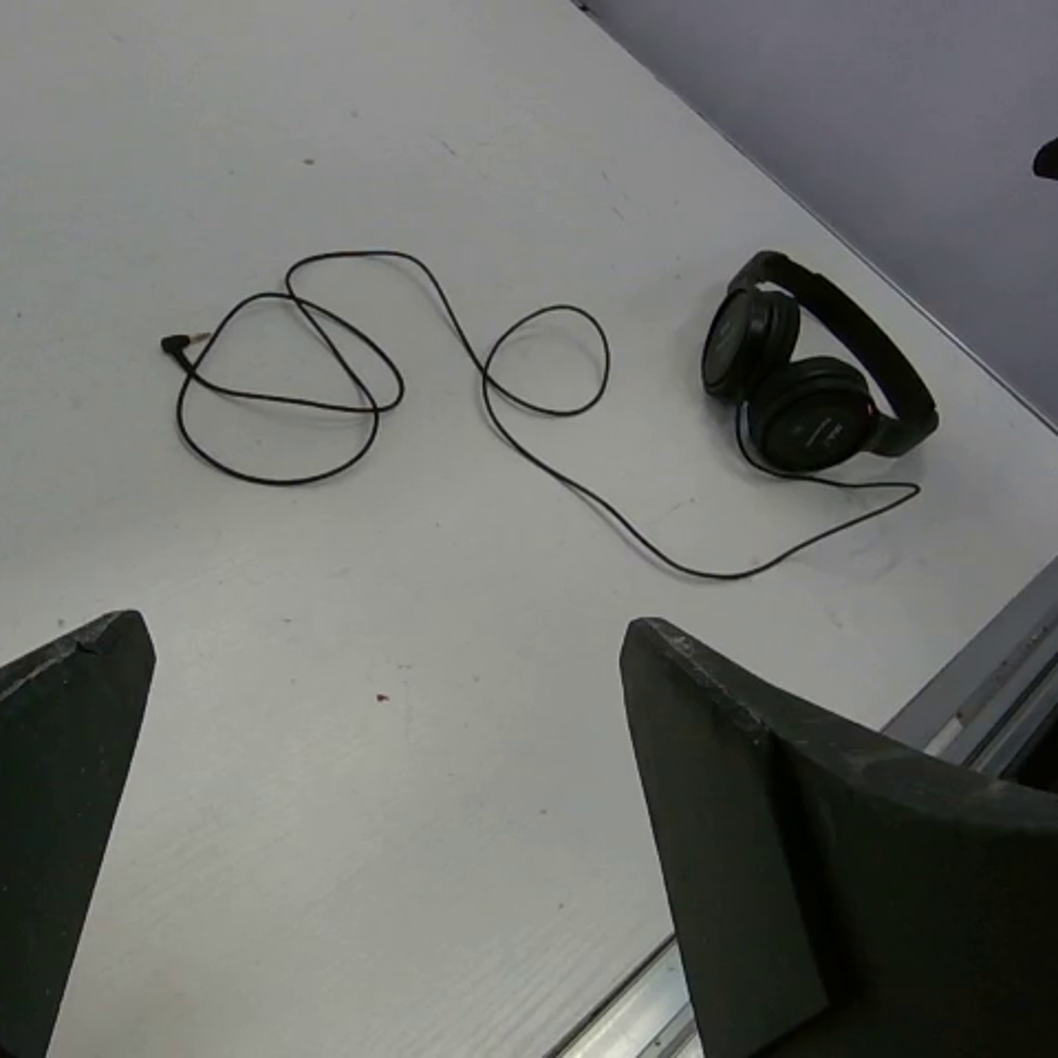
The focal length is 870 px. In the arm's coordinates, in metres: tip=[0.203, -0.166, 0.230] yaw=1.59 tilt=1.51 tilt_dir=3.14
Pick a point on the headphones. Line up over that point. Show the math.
Headphones: pixel (810, 408)
Spot straight below the gripper: (236, 912)
Gap right in the image ≈ 0.281 m
Gap up in the image ≈ 0.272 m
Image right, in the arm's axes = (cos(yaw), sin(yaw)) = (cos(1.59), sin(1.59)) = (-0.019, 1.000)
Image up, in the arm's axes = (-sin(yaw), cos(yaw)) = (-1.000, -0.019)
Move = gap right · image right + gap up · image up = 0.281 · (-0.019, 1.000) + 0.272 · (-1.000, -0.019) = (-0.277, 0.276) m
Target = tip + move = (0.203, -0.166) + (-0.277, 0.276) = (-0.074, 0.110) m
Length of the move = √((-0.277)² + 0.276²) = 0.391 m
Lined up to begin with (within 0.02 m)? 0.391 ≥ 0.02, so no
